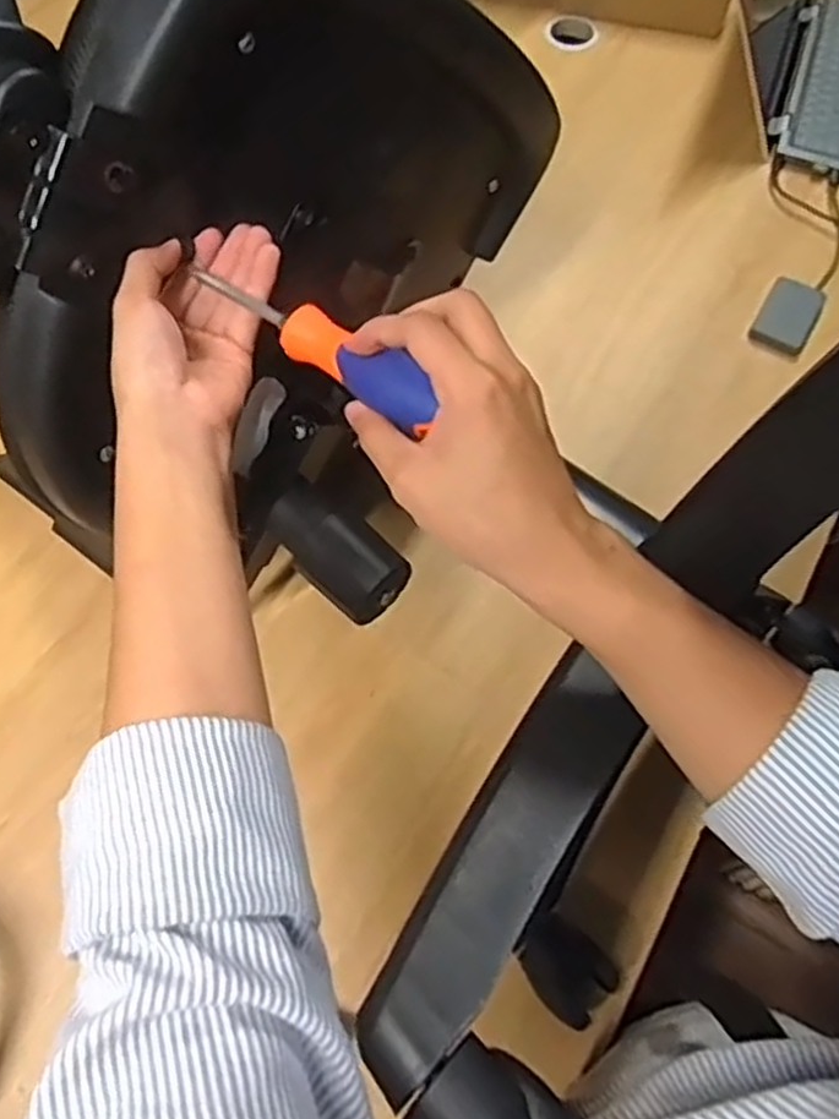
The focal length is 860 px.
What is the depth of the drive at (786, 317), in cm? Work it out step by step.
Edge pixels: (804, 283), (771, 350)
Actual size: about 7.6 cm
Apparent size = sqrt((804 - 771)^2 + (350 - 283)^2) = 75 px
Distance = focal length * actual size / apparent size = 860 * 7.6 / 75 = 87.1 cm
